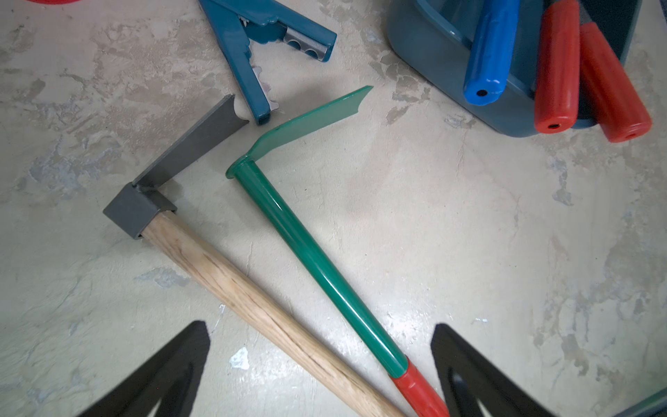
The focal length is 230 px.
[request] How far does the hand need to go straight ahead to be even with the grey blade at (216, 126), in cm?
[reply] 13.4 centimeters
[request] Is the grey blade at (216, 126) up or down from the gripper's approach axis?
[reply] up
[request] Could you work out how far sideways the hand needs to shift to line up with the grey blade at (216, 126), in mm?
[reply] 87 millimeters to the left
